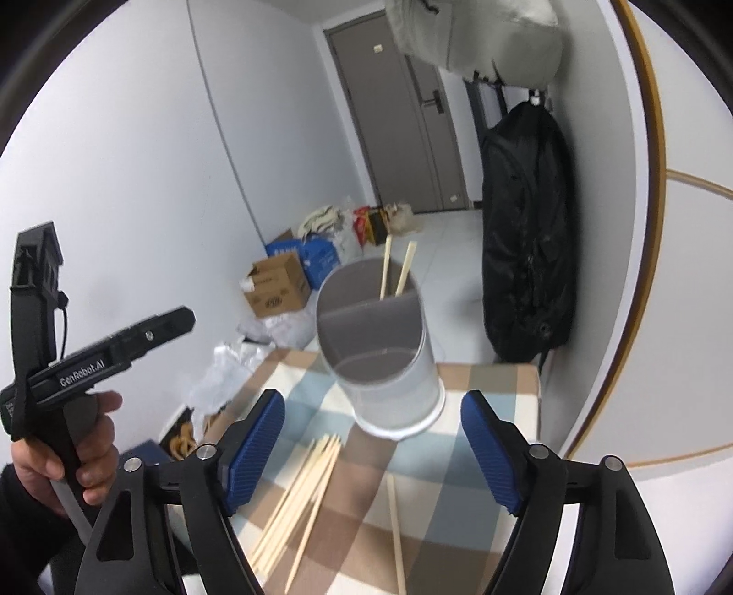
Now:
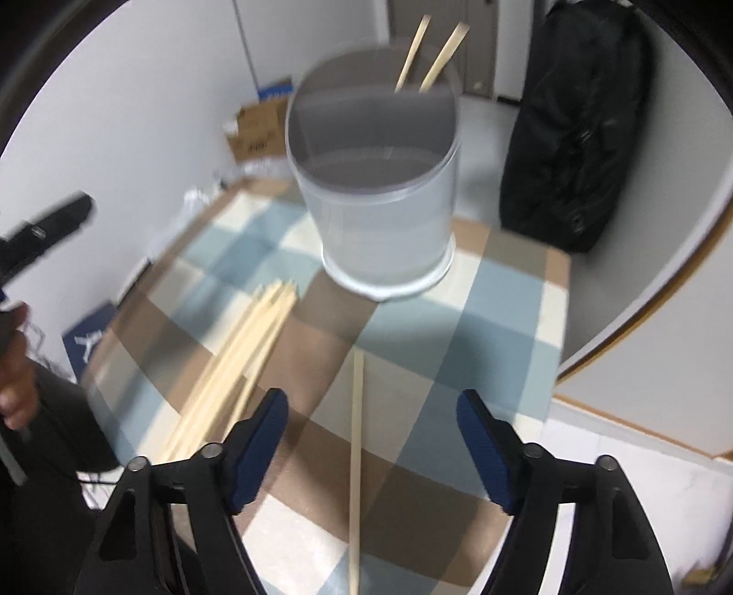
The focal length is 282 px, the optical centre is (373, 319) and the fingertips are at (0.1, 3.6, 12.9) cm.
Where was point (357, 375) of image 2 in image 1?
[390, 489]
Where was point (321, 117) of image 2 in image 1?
[337, 327]
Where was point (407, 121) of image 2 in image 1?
[393, 320]
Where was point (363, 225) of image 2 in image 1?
[378, 400]
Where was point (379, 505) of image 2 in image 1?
[416, 568]
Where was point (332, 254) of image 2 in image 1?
[362, 415]
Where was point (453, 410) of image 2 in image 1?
[459, 499]
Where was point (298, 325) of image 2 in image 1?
[345, 463]
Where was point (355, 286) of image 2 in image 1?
[380, 433]
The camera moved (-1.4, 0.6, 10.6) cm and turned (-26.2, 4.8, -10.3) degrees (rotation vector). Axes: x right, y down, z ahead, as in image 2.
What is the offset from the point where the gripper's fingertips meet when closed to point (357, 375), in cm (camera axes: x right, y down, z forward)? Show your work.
Match in image 1: (390, 489)
Lens distortion: too large to triangulate
Depth ≈ 18.8 cm
Right of the camera = (x - centre x) · depth / focal length = (357 - 373) · 18.8 / 282 = -1.1 cm
Down from the camera = (y - centre y) · depth / focal length = (375 - 319) · 18.8 / 282 = 3.7 cm
From the fingertips = (right, down, depth) - fingertips = (-1.1, 3.7, 18.8) - (0.1, 3.6, 12.9) = (-1.2, 0.1, 5.9) cm
Between the fingers? no
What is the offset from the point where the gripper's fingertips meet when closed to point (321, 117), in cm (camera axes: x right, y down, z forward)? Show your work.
Match in image 1: (337, 327)
Lens distortion: too large to triangulate
Depth ≈ 15.1 cm
Right of the camera ≈ -3.5 cm
Down from the camera ≈ -13.5 cm
From the fingertips = (right, down, depth) - fingertips = (-3.5, -13.5, 15.1) - (0.1, 3.6, 12.9) = (-3.6, -17.1, 2.2) cm
Between the fingers? no
